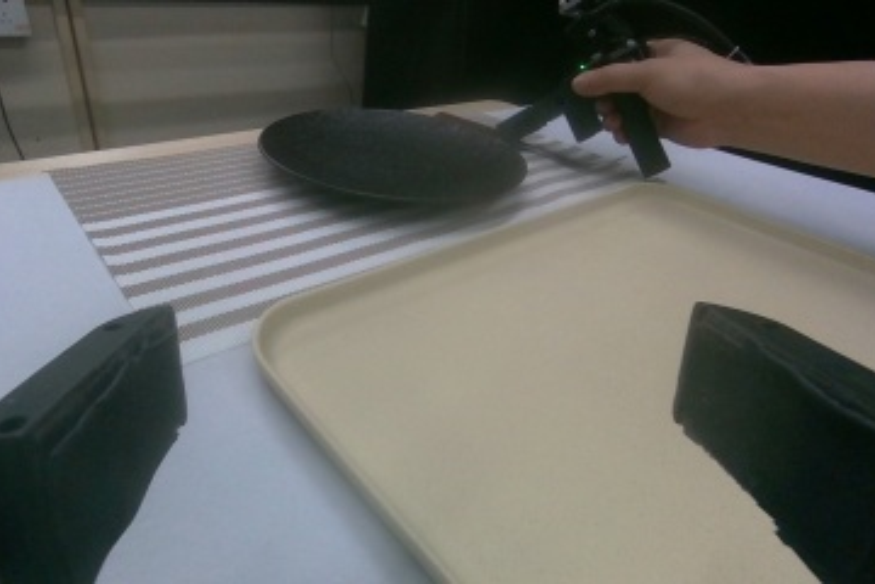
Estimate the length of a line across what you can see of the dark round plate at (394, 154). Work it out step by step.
True size ≈ 20.5 cm
Opposite edges: (260, 140), (526, 169)
Apparent size = √((526 - 260)² + (169 - 140)²) = 268 px
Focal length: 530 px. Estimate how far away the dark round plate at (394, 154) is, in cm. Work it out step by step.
Distance = focal length · true size / apparent size = 530 · 20.5 / 268 = 40.5 cm
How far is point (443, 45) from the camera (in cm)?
152.6
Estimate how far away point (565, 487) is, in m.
0.187
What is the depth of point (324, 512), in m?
0.174
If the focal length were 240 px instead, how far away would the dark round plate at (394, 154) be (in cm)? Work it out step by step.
Distance = focal length · true size / apparent size = 240 · 20.5 / 268 = 18.4 cm
